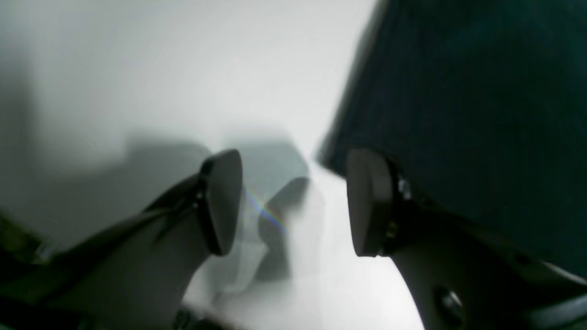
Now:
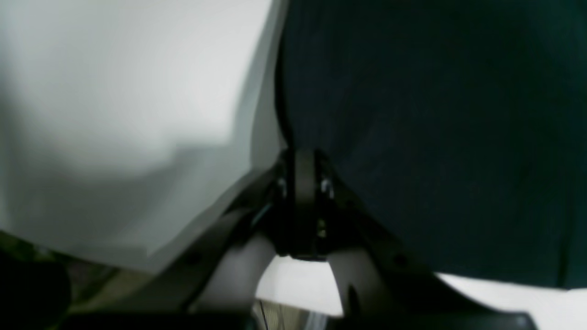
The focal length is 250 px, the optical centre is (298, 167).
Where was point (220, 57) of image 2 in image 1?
[296, 109]
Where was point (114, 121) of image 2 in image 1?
[192, 155]
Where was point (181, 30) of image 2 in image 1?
[264, 81]
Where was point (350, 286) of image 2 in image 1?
on the gripper
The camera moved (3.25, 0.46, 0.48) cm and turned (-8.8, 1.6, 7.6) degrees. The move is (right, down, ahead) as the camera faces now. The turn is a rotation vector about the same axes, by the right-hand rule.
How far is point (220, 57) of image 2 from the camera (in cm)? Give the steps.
In image 1: (296, 109)
Lens distortion: small
With the camera's turn undone = (296, 109) rotated by (8.8, -1.6, -7.6) degrees = (278, 68)
Parallax in x = 278 − 220 = 58 px
Pixels from centre = 278 − 298 = -20 px
Depth = (focal length × move right − pixels from centre × move ahead) / parallax = (250 × 3.25 − (-20) × 0.48) / 58 = (812.5 − (-9.6)) / 58 = 822.1 / 58 = 14.2 cm
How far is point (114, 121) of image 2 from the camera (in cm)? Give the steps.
In image 1: (192, 155)
Lens distortion: small
With the camera's turn undone = (192, 155) rotated by (8.8, -1.6, -7.6) degrees = (179, 131)
Parallax in x = 179 − 114 = 65 px
Pixels from centre = 179 − 298 = -119 px
Depth = (focal length × move right − pixels from centre × move ahead) / parallax = (250 × 3.25 − (-119) × 0.48) / 65 = (812.5 − (-57.12)) / 65 = 869.62 / 65 = 13.4 cm
